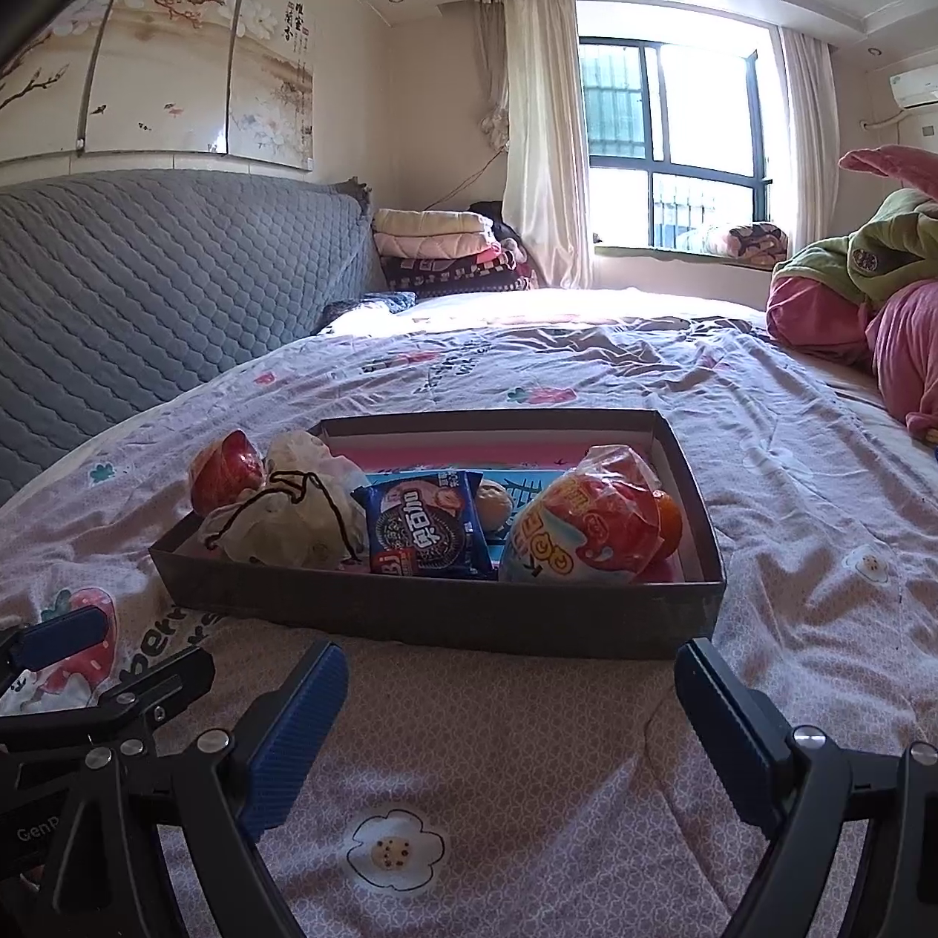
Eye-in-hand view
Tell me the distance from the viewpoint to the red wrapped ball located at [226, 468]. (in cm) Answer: ~22.3 centimetres
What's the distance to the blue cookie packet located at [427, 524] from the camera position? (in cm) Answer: ~20.3 centimetres
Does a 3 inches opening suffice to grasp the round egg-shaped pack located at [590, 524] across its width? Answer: Yes
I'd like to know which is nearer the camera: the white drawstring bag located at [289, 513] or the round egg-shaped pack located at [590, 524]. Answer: The round egg-shaped pack
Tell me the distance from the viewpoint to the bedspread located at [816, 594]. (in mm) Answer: ~197 millimetres
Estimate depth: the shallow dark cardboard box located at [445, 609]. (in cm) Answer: ~17.7 centimetres
